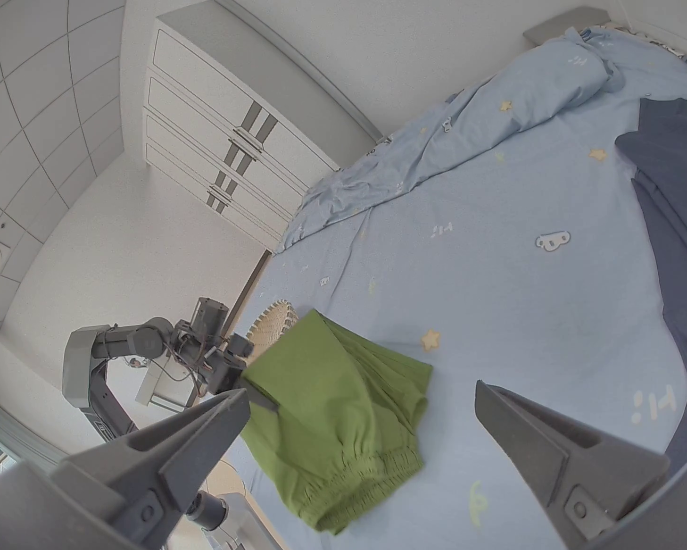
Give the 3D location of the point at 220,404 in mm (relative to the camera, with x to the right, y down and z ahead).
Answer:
(-43, 44, 74)

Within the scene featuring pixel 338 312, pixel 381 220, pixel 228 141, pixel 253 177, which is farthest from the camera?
pixel 253 177

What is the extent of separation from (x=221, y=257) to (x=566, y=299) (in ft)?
12.261

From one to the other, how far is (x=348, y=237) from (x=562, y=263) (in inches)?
25.03

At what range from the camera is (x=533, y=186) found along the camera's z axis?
351 millimetres

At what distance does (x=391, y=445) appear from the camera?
0.851ft

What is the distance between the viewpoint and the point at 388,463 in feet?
0.825

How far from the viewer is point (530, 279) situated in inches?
11.28

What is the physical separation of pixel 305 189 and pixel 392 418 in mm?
1655

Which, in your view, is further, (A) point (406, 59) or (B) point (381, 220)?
(A) point (406, 59)

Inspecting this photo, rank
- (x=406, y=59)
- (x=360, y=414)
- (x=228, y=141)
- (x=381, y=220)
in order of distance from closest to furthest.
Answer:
(x=360, y=414)
(x=381, y=220)
(x=406, y=59)
(x=228, y=141)

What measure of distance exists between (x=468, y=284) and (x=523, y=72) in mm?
605

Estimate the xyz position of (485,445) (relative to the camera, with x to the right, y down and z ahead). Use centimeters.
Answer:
(16.1, 19.7, 21.9)

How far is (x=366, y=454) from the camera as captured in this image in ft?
0.836

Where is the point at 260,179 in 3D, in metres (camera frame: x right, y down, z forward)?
(-0.631, -0.720, 1.740)

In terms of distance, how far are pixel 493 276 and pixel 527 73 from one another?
568mm

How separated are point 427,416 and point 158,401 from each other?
370.8 cm

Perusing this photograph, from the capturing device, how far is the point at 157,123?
149.5 cm

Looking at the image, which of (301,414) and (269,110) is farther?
(269,110)

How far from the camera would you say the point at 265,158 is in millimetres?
1544

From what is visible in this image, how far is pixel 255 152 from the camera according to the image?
4.974 feet

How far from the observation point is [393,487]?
0.820 ft

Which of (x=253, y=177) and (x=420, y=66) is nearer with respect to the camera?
(x=420, y=66)
